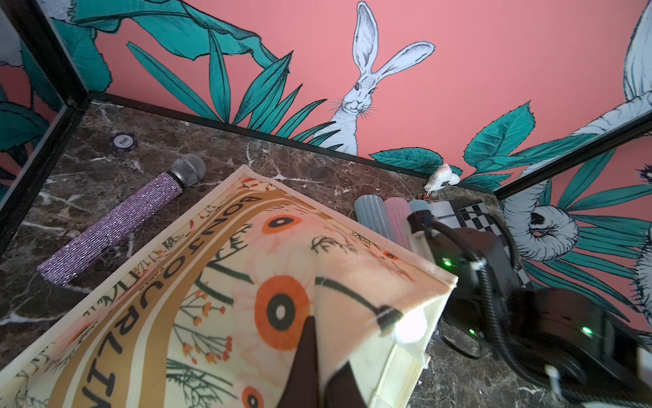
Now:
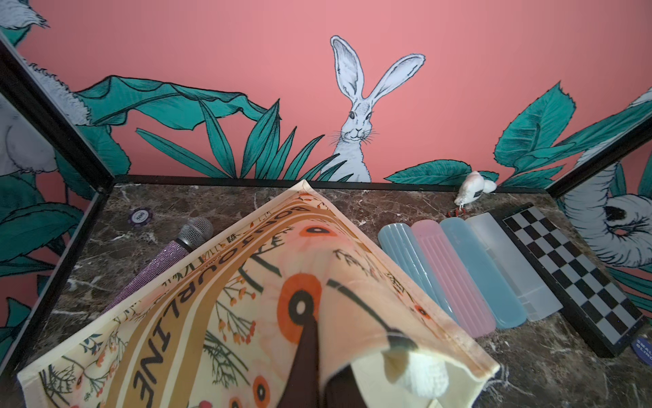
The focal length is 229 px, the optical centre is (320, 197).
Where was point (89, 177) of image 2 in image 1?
[60, 85]
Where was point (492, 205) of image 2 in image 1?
[452, 196]
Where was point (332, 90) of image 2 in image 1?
[346, 56]
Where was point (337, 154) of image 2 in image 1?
[333, 122]
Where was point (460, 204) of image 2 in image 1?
[429, 190]
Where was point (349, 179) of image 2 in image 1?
[338, 148]
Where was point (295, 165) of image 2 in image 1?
[291, 124]
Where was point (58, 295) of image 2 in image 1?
[28, 207]
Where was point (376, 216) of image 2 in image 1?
[358, 187]
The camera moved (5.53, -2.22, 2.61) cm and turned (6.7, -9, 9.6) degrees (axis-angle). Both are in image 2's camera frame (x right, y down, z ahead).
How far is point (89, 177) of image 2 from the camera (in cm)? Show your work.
In image 1: (60, 85)
Lens distortion: small
Corrected for the turn = (60, 85) rotated by (-6.7, 9, -9.6) degrees = (127, 163)
Parallax in x = 127 − 89 = 38 px
Pixels from centre = 127 − 320 = -193 px
Depth = (focal length × move right − pixels from centre × move ahead) / parallax = (229 × 5.53 − (-193) × 2.61) / 38 = (1266.37 − (-503.73)) / 38 = 1770.1 / 38 = 46.6 cm
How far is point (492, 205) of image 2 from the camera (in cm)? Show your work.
In image 1: (452, 196)
Lens distortion: small
Corrected for the turn = (452, 196) rotated by (-6.7, 9, -9.6) degrees = (505, 196)
Parallax in x = 505 − 492 = 13 px
Pixels from centre = 505 − 320 = 185 px
Depth = (focal length × move right − pixels from centre × move ahead) / parallax = (229 × 5.53 − 185 × 2.61) / 13 = (1266.37 − 482.85) / 13 = 783.52 / 13 = 60.3 cm
